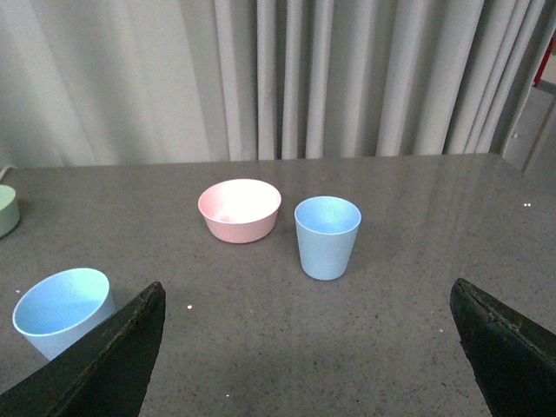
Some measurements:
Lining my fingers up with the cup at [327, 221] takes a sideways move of 2.1 inches right.
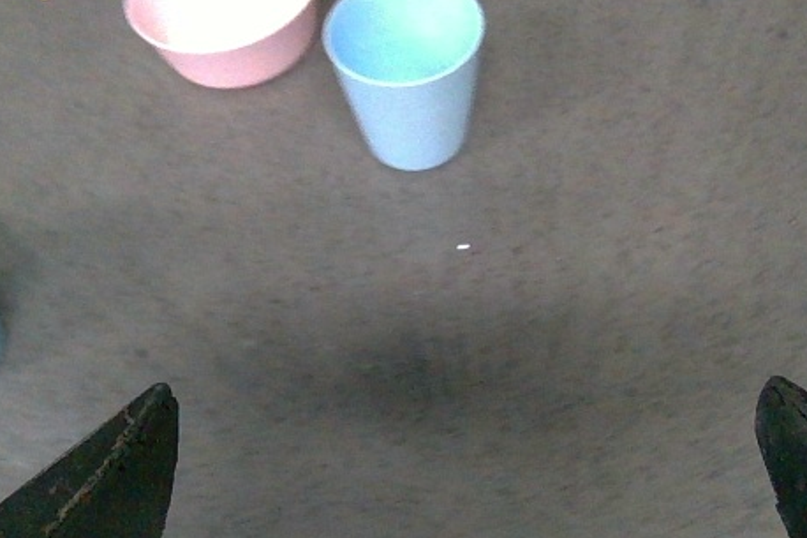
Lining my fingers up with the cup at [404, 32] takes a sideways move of 0.4 inches left.
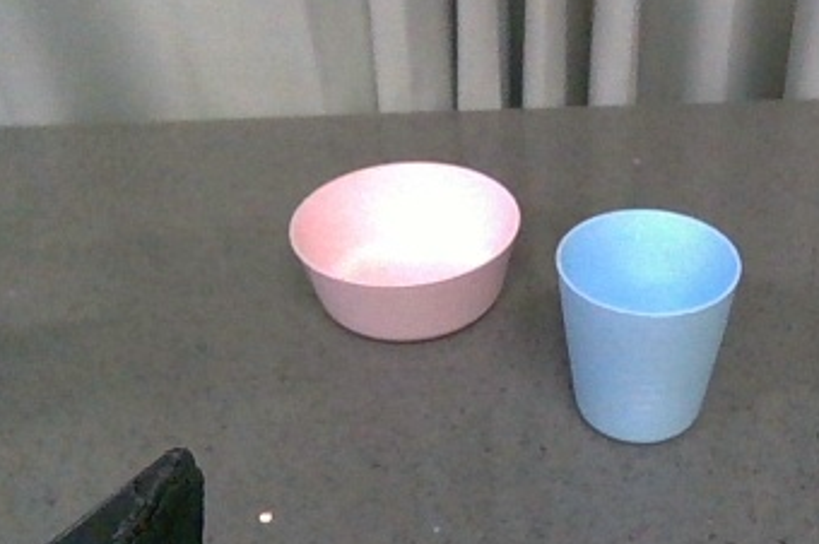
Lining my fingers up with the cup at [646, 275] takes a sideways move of 2.0 inches right.
